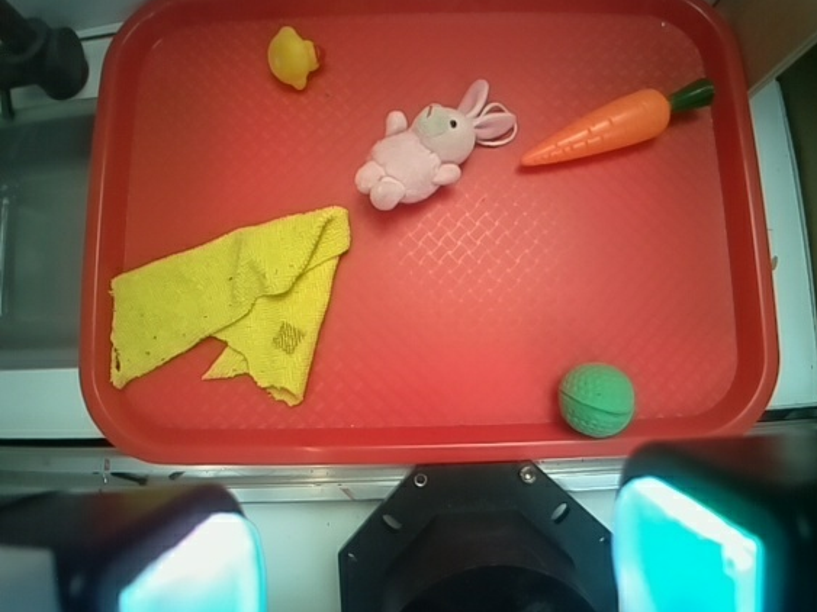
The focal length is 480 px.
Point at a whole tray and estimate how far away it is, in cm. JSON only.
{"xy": [436, 441], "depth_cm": 26.1}
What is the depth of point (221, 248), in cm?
27.5
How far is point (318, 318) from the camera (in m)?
0.272
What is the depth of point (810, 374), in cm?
29.7
